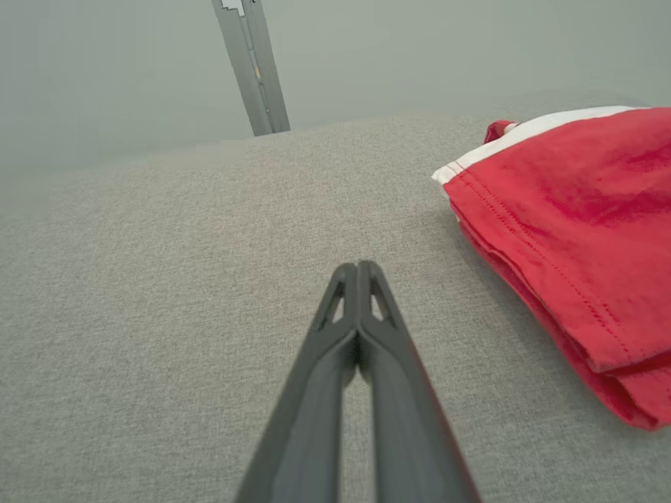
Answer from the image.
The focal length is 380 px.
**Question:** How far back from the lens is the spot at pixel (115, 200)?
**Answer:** Looks like 34.5 cm.

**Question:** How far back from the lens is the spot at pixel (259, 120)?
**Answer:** Looks like 73.1 cm.

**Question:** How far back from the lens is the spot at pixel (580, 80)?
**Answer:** Looks like 72.0 cm.

